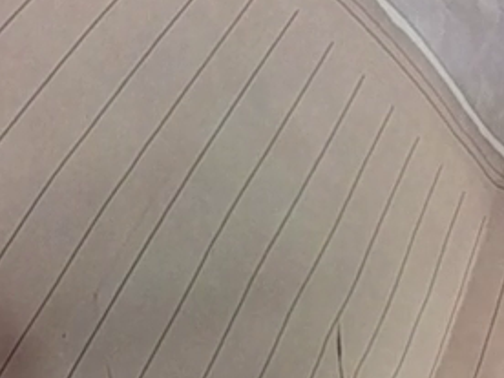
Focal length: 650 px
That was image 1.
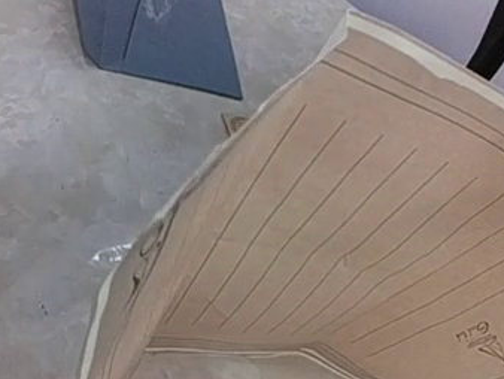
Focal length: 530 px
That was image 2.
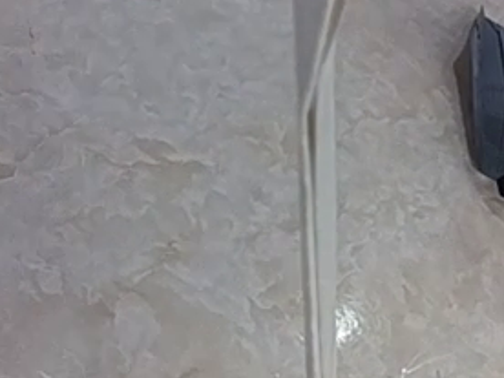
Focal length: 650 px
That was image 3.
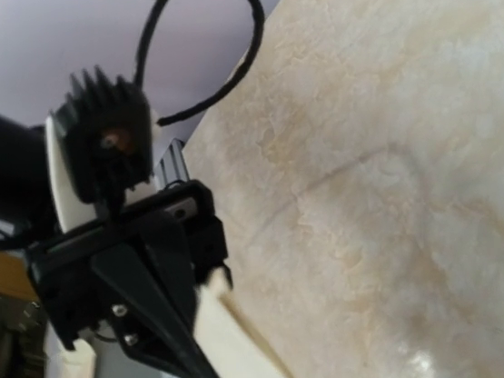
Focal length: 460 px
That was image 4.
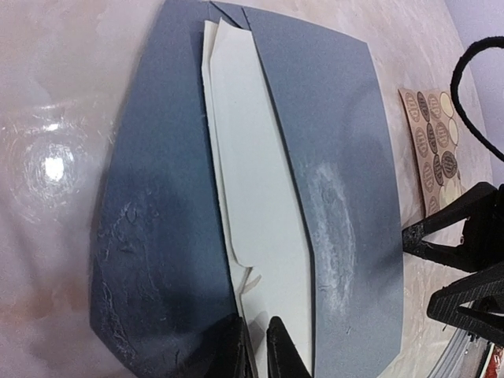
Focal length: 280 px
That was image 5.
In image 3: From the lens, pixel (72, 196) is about 0.37 m away.
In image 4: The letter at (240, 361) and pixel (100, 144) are 0.09 m apart.
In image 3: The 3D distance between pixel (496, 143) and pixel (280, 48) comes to 0.20 m.
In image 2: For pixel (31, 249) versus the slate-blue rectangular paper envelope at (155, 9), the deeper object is the slate-blue rectangular paper envelope at (155, 9).
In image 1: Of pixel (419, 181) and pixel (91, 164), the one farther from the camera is pixel (419, 181).
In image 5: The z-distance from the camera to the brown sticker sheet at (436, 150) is 0.20 m.
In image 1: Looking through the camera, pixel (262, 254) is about 0.14 m away.
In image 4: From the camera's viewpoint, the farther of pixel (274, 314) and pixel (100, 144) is pixel (274, 314).
